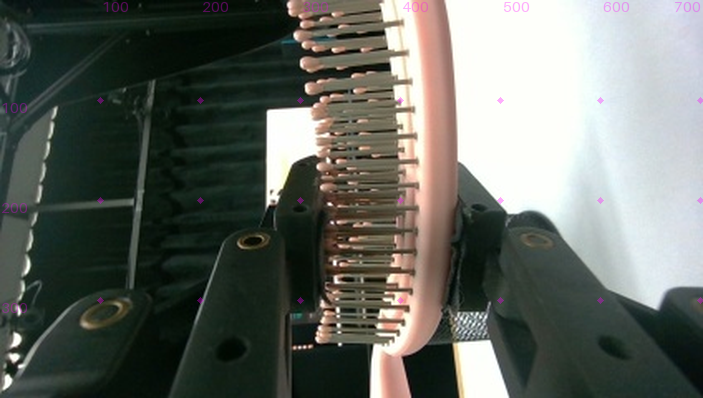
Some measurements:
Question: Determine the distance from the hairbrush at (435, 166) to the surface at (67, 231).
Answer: 2.95 metres

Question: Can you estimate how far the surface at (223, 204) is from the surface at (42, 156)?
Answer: 1.40 metres

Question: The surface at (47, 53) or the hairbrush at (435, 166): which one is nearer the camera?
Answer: the hairbrush at (435, 166)

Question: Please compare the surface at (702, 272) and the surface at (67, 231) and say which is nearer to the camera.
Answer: the surface at (702, 272)

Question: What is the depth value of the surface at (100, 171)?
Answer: 2.46 metres

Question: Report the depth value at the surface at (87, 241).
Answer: 2.30 metres

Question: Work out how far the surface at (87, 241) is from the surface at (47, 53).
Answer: 1.24 metres

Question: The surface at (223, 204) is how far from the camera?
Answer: 2.27 metres

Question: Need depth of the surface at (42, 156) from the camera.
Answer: 2.48 metres

